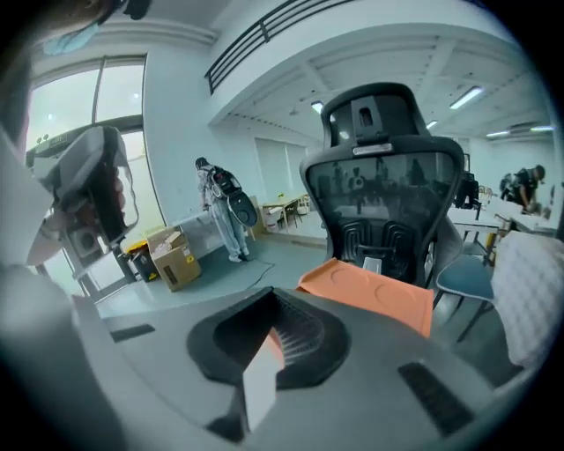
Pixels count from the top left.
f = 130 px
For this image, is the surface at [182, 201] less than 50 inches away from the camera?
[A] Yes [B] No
B
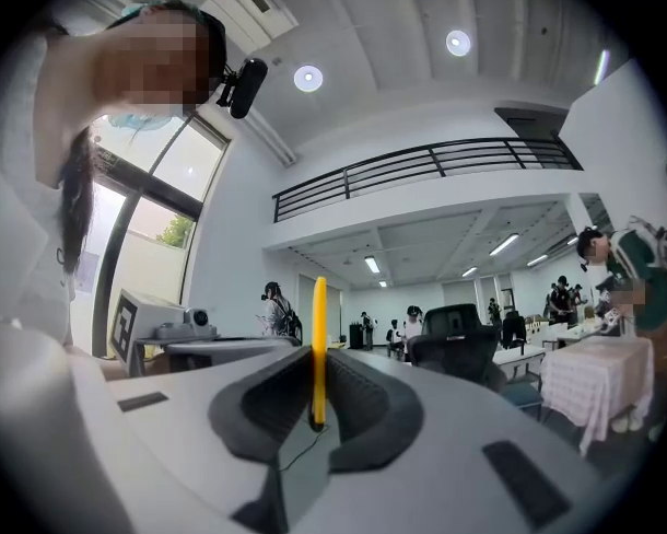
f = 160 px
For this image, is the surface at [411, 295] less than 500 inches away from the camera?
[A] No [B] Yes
B
